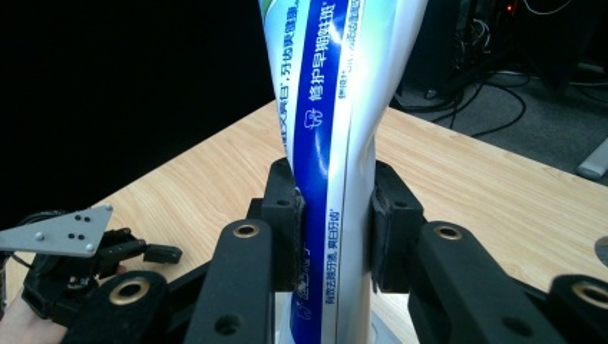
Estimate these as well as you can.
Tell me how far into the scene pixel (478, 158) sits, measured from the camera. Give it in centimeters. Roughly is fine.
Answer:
42 cm.
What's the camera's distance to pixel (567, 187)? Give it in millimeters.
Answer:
358 mm.
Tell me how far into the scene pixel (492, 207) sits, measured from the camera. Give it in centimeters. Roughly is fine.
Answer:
36 cm.
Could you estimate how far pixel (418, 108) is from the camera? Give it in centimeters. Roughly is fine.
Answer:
156 cm.
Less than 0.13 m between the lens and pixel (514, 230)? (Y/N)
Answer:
N.
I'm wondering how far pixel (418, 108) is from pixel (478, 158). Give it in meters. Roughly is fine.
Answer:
1.23 m.
